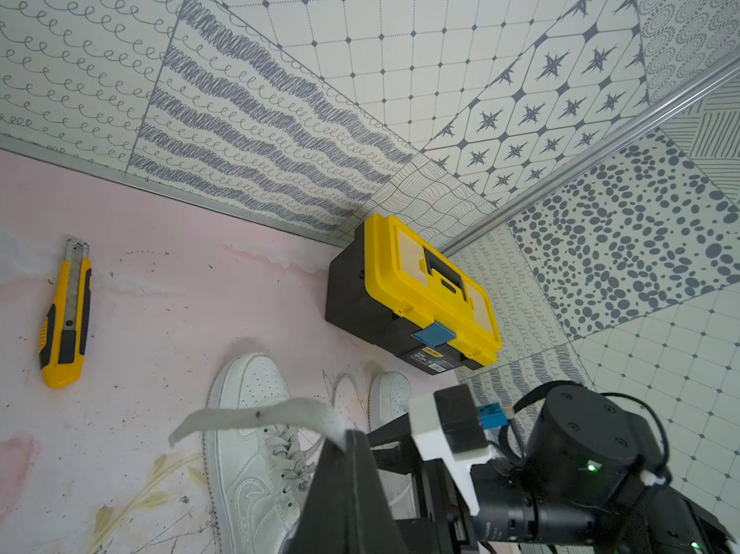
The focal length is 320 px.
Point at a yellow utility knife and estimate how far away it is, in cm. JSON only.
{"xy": [64, 330], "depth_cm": 31.8}
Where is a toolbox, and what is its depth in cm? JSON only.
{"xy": [404, 298], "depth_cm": 51.8}
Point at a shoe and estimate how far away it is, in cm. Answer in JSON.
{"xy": [257, 470], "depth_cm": 33.8}
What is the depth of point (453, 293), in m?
0.607
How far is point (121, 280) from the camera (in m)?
0.394
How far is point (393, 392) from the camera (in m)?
0.561
